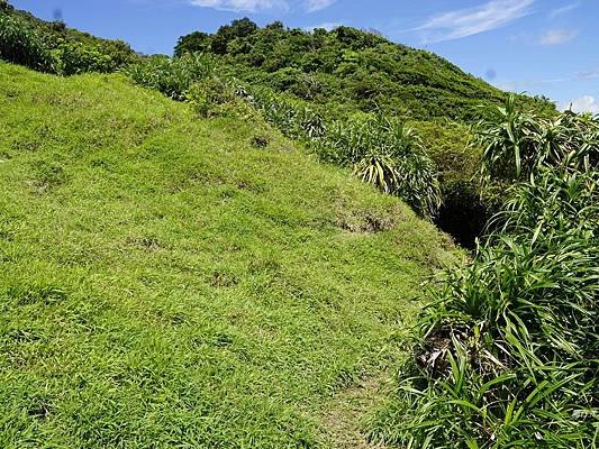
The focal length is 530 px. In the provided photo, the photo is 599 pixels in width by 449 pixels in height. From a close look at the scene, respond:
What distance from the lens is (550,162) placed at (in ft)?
13.8

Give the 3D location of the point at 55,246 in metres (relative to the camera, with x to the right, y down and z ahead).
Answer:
(-2.02, 0.18, 4.45)

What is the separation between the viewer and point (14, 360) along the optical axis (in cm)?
310

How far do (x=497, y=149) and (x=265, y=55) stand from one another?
26.6 meters

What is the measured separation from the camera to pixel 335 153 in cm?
904

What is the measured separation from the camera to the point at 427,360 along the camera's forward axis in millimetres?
3238

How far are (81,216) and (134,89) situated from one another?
4.55m

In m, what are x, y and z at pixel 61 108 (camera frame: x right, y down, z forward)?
(-3.33, -1.63, 7.51)

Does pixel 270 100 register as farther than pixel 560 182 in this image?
Yes

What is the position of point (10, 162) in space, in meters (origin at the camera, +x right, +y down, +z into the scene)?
(-3.29, -0.71, 6.13)

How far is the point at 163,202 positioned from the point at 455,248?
13.7ft

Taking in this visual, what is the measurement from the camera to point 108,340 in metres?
3.44

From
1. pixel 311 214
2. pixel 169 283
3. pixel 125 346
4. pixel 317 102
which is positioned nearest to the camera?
pixel 125 346

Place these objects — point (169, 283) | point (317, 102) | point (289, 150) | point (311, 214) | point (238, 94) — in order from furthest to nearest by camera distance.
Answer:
point (317, 102) → point (238, 94) → point (289, 150) → point (311, 214) → point (169, 283)

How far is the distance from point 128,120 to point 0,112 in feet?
5.31

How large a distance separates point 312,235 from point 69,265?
2.82 metres

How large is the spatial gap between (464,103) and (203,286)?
2412 centimetres

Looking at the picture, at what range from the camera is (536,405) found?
8.71ft

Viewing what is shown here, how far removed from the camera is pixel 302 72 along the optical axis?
27582 millimetres

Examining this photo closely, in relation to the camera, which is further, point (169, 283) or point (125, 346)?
point (169, 283)

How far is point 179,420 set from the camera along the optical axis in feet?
9.73

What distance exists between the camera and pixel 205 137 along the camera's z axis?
306 inches

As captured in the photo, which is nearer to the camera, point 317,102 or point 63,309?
point 63,309
